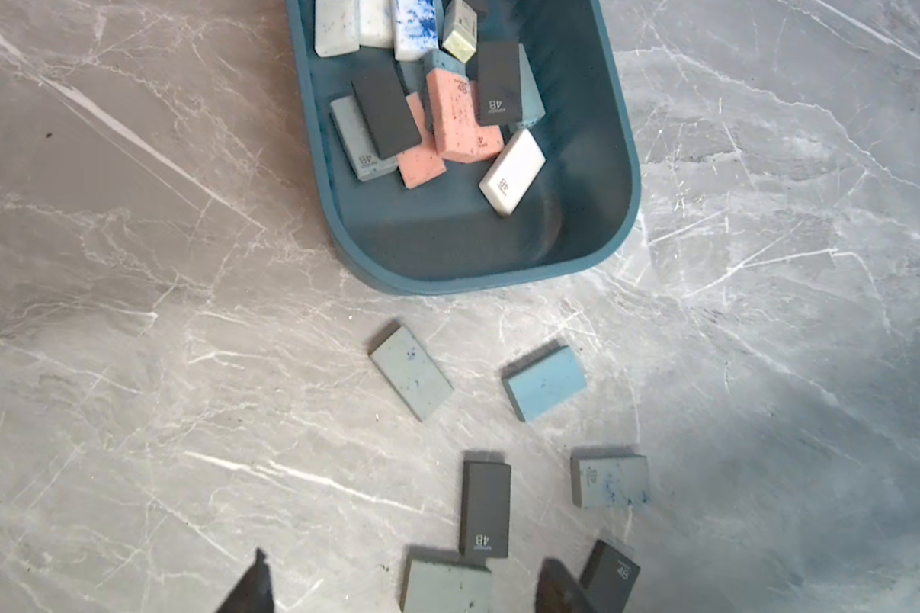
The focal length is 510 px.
- left or right for the white eraser near 519,162
A. right
B. left
- A
- would 4 in of forward travel leave the gripper short of the light blue eraser near 402,359
A. Yes
B. No
- A
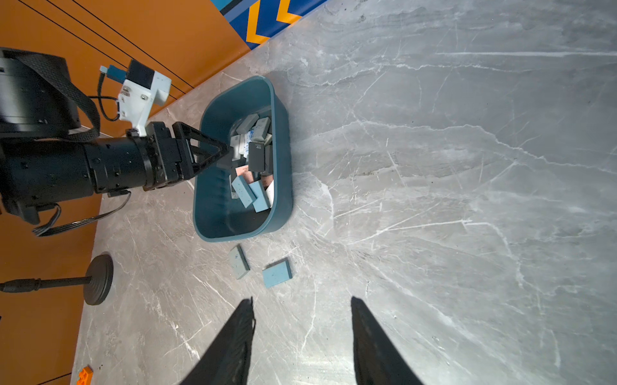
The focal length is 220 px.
- left or right for the grey eraser near 238,263
A. left
B. right
- A
- would 17 in of forward travel leave the gripper short of the grey eraser near 238,263
A. Yes
B. No
- B
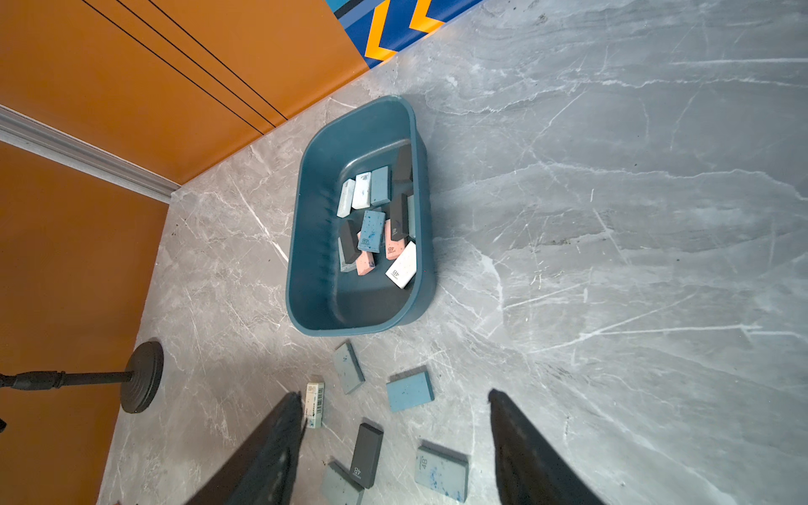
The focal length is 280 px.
- left or right for the white sleeved eraser near 346,197
A. left
B. right
- A
- would 7 in of forward travel leave the gripper short of the pale blue eraser near 442,472
A. No
B. Yes
- A
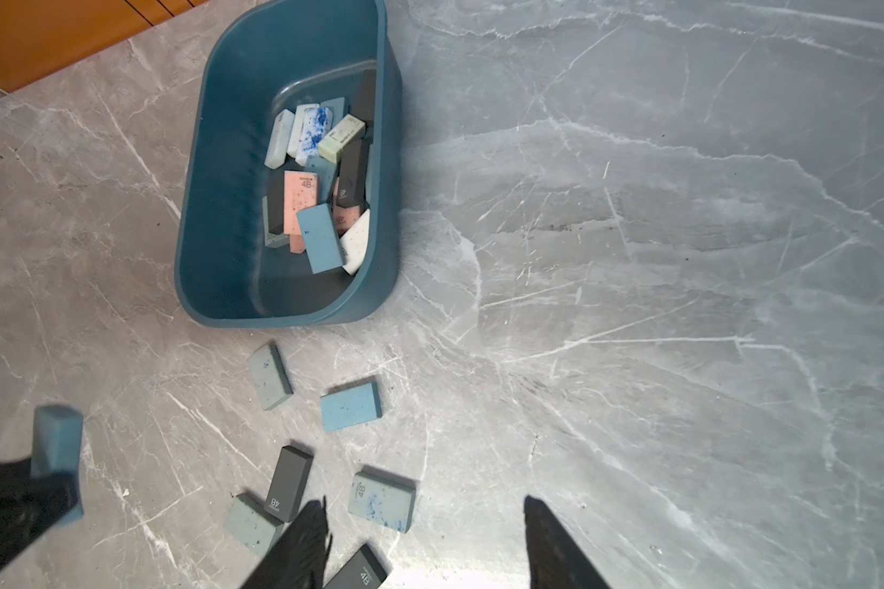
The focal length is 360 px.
- left or right for the grey eraser near 252,526
A. right
B. left
- B
- would 2.6 in of forward travel leave the gripper short of the blue eraser near 352,406
A. Yes
B. No
- A
